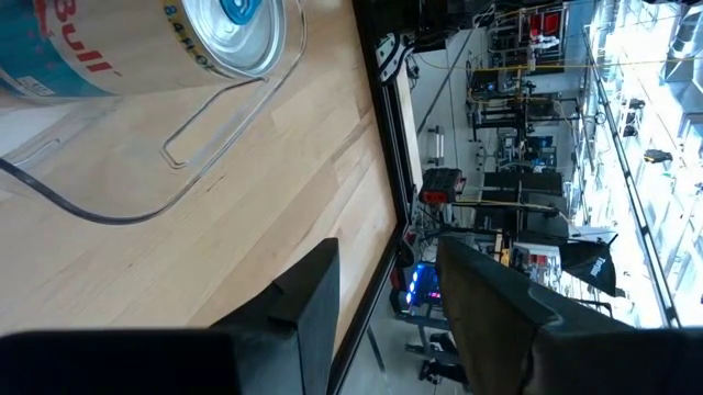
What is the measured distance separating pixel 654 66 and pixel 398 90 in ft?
14.776

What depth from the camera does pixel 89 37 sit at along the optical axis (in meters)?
0.128

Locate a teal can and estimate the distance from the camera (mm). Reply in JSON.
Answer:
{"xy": [220, 26], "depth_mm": 124}

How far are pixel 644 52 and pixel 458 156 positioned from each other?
213.7cm

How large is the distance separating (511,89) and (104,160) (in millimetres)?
4555

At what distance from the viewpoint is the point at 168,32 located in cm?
11.5

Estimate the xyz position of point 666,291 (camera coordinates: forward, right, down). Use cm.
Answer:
(345.4, 309.0, 90.9)

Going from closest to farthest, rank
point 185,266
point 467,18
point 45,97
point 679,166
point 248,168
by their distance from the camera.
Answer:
point 45,97 < point 185,266 < point 248,168 < point 467,18 < point 679,166

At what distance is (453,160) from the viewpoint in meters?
3.900

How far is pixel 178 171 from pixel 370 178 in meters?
0.357

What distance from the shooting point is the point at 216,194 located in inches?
11.82

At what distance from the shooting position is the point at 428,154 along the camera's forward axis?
11.108 ft

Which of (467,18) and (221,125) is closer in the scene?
(221,125)

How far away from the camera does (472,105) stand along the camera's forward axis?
425.1cm

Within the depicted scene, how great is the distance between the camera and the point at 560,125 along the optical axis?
406.6cm

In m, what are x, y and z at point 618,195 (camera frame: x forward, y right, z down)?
(3.866, 2.943, -0.025)

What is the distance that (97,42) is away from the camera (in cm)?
12.8

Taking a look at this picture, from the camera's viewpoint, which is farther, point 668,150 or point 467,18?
point 668,150
